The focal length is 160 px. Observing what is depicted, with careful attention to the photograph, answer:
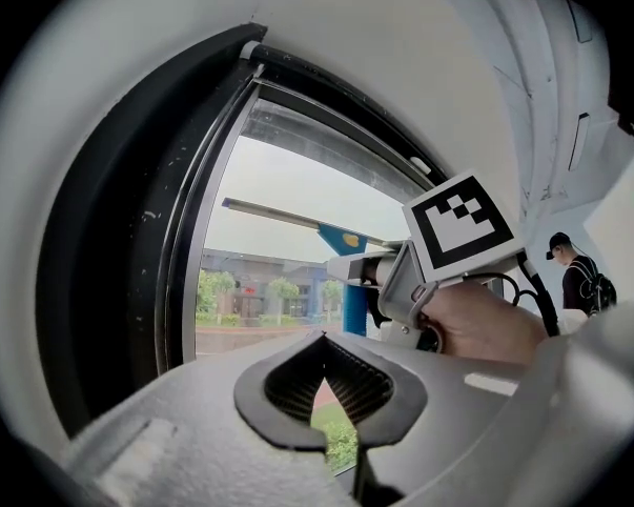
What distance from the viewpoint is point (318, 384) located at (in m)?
0.09

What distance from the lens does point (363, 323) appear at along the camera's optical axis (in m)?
0.16

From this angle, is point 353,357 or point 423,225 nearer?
point 353,357

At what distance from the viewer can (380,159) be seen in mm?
374

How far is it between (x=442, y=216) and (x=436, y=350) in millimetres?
103

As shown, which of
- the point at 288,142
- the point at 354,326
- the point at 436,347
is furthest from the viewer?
the point at 288,142

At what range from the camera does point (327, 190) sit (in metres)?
0.29

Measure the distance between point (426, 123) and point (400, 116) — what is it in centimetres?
8.5

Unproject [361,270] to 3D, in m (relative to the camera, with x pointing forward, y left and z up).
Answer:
(0.150, -0.043, -0.017)

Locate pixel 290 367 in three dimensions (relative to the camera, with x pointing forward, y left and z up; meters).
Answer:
(0.069, 0.013, -0.057)

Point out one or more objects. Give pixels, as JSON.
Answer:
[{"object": "squeegee", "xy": [344, 239]}, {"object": "person", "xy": [577, 280]}]

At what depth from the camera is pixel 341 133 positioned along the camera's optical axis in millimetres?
314

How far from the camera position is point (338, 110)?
209mm

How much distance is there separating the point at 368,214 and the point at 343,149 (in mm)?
156

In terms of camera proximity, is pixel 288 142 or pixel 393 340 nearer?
pixel 393 340

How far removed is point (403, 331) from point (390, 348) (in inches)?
1.67

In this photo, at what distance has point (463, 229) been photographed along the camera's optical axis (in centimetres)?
7.6

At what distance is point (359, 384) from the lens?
68 mm
